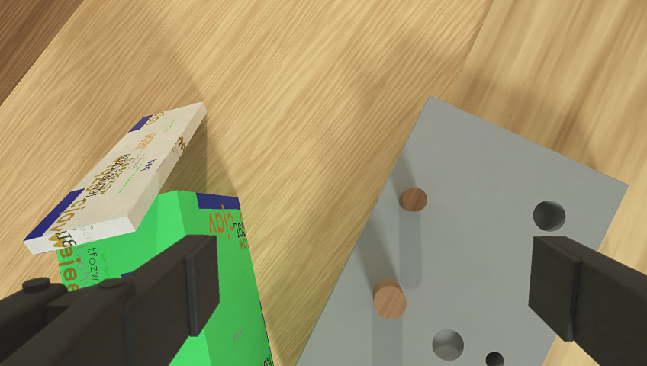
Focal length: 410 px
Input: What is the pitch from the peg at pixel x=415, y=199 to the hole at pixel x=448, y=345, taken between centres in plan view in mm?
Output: approx. 76 mm
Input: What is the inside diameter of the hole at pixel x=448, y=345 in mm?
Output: approx. 16 mm
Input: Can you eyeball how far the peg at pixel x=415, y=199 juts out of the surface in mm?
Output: approx. 23 mm
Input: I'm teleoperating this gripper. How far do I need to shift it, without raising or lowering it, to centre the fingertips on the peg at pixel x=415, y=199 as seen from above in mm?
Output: approx. 32 mm
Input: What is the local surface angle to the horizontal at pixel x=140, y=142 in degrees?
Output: approx. 56°
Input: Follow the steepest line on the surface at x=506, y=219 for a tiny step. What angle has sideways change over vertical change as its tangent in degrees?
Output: approx. 90°
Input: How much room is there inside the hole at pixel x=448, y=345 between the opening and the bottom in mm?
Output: approx. 6 mm
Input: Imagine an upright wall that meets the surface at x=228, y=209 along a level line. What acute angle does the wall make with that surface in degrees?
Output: approx. 0°
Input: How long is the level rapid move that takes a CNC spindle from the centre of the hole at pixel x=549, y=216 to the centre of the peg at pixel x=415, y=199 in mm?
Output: approx. 70 mm
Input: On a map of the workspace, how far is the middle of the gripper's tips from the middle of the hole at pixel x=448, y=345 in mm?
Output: approx. 64 mm
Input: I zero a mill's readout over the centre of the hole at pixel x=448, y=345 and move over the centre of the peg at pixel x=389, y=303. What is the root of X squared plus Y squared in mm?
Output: approx. 39 mm
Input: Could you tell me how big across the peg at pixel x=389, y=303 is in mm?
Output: approx. 15 mm
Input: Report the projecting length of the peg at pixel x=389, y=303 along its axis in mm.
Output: approx. 21 mm
